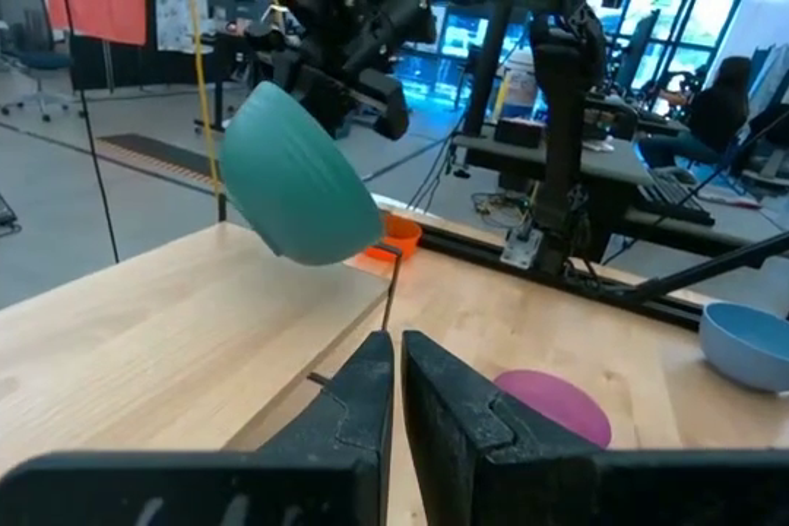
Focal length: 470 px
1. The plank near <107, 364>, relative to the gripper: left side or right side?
Left
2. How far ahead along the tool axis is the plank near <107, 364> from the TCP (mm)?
About 151 mm
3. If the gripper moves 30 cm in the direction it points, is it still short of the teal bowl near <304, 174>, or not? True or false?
False
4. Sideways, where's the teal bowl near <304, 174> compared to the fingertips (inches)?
Left: 1.8 in
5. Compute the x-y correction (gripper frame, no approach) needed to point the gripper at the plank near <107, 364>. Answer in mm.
Left: 164 mm; down: 97 mm
